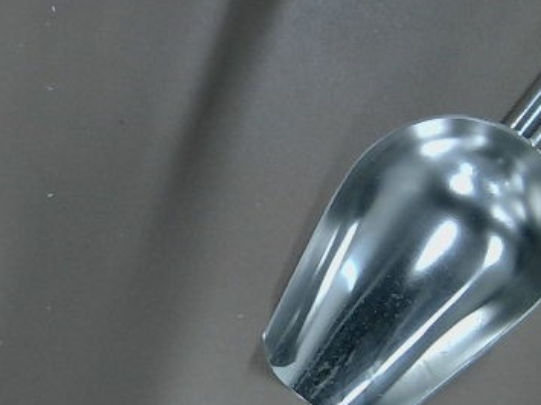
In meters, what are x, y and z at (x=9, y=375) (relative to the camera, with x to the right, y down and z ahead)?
(-0.123, 0.081, 0.318)

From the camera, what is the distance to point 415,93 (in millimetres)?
347

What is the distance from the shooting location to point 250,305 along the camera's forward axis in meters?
0.330

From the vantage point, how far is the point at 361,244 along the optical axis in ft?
1.021

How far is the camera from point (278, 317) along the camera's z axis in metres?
0.320

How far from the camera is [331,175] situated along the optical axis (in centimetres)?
34.0

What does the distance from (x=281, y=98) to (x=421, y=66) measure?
0.222ft

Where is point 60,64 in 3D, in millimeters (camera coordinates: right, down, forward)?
(-101, -66, 337)

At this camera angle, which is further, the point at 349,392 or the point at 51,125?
the point at 51,125

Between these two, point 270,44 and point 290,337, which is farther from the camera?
point 270,44

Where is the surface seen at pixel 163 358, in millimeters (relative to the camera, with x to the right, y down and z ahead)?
(-50, 73, 324)

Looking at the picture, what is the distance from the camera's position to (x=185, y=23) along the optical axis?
34.3cm

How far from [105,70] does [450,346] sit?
202 mm

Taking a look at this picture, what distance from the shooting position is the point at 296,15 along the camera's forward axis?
34.7cm

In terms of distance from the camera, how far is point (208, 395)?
1.061ft

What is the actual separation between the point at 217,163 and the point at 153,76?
5.2 cm

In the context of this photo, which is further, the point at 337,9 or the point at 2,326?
the point at 337,9

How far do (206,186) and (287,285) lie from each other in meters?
0.060

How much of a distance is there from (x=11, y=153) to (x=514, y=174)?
0.739 feet

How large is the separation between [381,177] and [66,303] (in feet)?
0.509

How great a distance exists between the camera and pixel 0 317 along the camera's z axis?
0.320m
